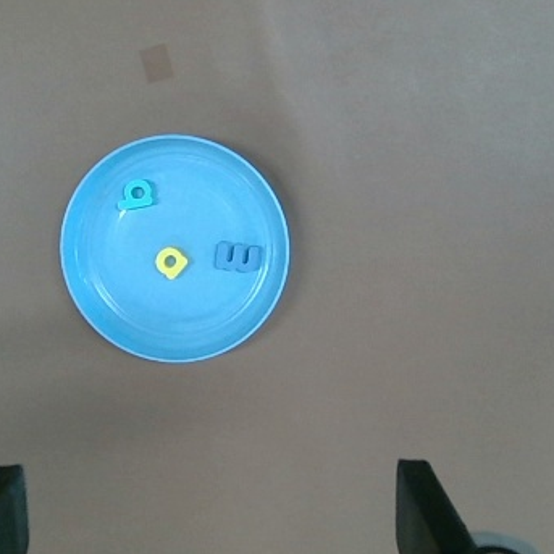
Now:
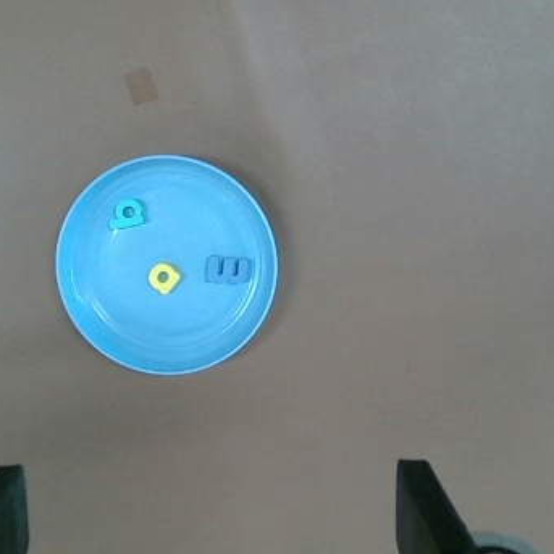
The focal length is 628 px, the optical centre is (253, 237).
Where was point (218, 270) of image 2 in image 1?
[228, 257]
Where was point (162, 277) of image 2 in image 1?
[169, 261]
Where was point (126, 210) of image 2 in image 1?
[135, 191]
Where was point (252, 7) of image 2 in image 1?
out of view
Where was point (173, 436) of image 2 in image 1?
[173, 427]
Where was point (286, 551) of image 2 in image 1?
[284, 549]
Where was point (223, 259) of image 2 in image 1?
[233, 245]
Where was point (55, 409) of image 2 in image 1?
[53, 393]
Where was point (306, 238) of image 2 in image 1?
[319, 227]
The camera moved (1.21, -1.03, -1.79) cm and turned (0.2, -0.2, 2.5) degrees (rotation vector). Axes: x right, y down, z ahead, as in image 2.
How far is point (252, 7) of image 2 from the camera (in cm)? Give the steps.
Same point in image 1: out of view, so can't triangulate
Depth ≈ 55.7 cm
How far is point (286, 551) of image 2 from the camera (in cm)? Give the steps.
Same point in image 1: (284, 549)
Lens distortion: small
Without the rotation = (284, 549) rotated by (-0.2, 0.2, -2.5) degrees = (300, 550)
Parallax in x = 300 - 286 = 14 px
Pixels from centre = 300 - 253 = 47 px
Depth = (focal length × move right - pixels from centre × move ahead) / parallax = (628 × 1.21 - 47 × (-1.79)) / 14 = (759.88 - (-84.13)) / 14 = 844.01 / 14 = 60.3 cm
